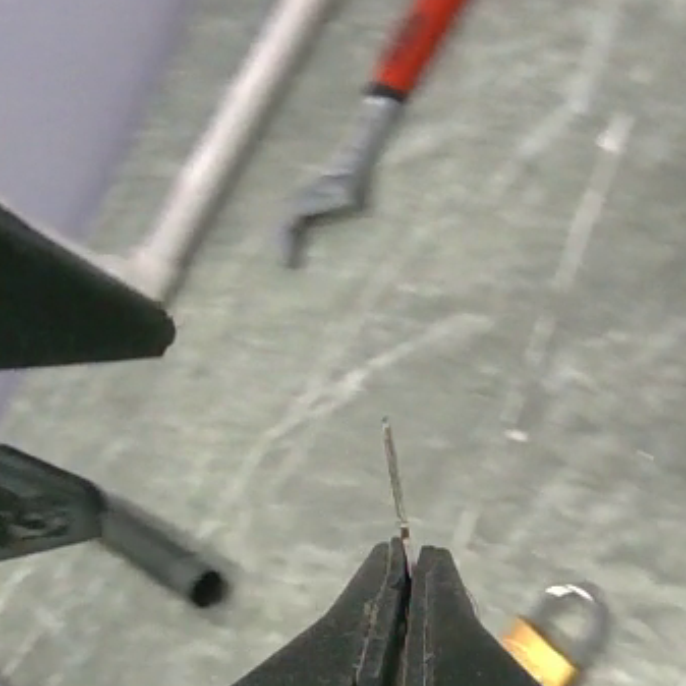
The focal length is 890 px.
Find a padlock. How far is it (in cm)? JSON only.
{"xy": [552, 648], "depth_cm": 37.2}
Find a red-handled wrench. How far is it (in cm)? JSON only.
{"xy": [336, 196], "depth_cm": 54.6}
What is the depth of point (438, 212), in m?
0.51
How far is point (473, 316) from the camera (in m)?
0.47
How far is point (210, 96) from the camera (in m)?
0.71
